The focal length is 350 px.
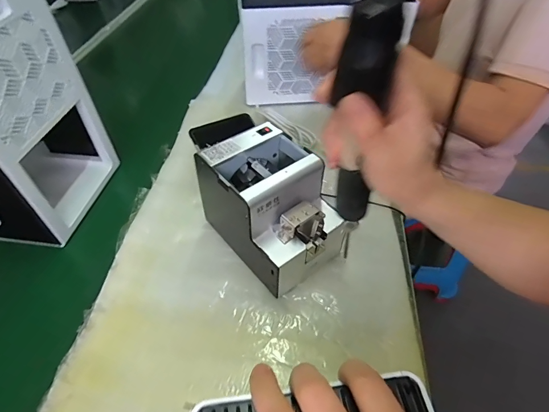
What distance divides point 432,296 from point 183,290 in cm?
104.3

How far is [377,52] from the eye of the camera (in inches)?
8.83

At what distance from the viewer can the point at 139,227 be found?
553 millimetres

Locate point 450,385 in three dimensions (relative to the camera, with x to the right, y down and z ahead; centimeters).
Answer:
(58.8, 60.1, 117.3)

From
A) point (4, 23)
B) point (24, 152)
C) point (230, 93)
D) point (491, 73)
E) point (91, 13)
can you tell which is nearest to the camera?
point (4, 23)

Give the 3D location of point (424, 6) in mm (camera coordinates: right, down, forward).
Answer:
(404, -537, 944)

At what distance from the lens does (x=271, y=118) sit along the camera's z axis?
2.406 feet

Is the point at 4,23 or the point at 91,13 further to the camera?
the point at 91,13

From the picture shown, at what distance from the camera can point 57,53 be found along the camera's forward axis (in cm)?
51.0

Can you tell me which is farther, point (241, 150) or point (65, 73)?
point (65, 73)

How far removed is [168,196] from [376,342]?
0.398m

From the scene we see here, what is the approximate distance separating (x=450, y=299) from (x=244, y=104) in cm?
97.5

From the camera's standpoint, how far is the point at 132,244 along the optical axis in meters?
0.532

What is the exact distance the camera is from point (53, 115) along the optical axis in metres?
0.514

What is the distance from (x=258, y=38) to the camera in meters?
0.701

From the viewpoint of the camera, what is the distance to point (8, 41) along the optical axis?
0.431m

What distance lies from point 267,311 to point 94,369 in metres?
0.215

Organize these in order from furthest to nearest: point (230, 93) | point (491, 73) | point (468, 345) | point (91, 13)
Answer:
1. point (91, 13)
2. point (468, 345)
3. point (230, 93)
4. point (491, 73)

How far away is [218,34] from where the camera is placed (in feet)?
6.816

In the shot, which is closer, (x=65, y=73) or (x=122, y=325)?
(x=122, y=325)

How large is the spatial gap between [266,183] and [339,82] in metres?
0.189

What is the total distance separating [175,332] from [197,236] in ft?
0.513

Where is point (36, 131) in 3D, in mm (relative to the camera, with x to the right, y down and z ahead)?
(-330, -104, 486)
